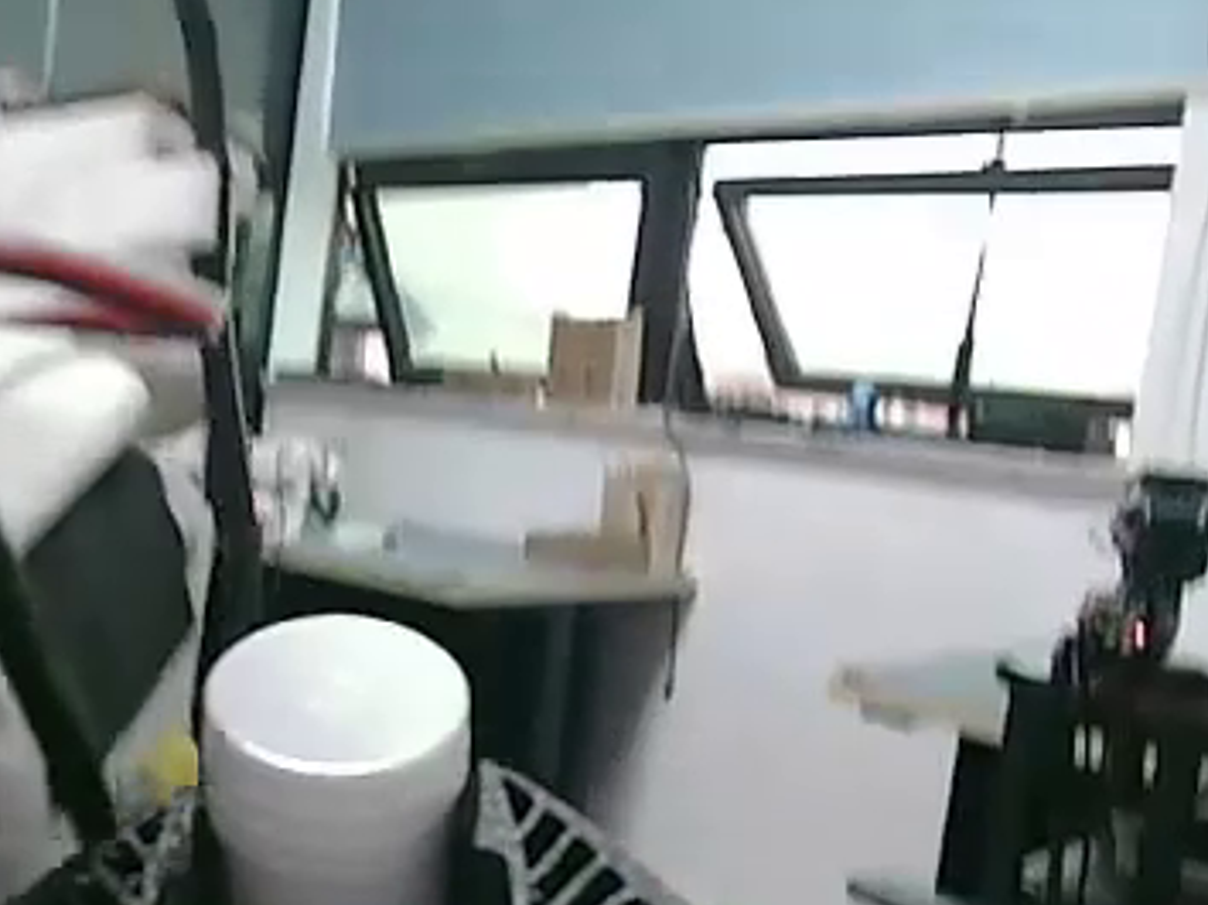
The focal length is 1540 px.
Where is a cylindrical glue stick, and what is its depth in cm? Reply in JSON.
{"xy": [332, 718], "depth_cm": 12.4}
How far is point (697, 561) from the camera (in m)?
2.508
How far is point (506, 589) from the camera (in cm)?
219.5
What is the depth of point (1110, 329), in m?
2.100
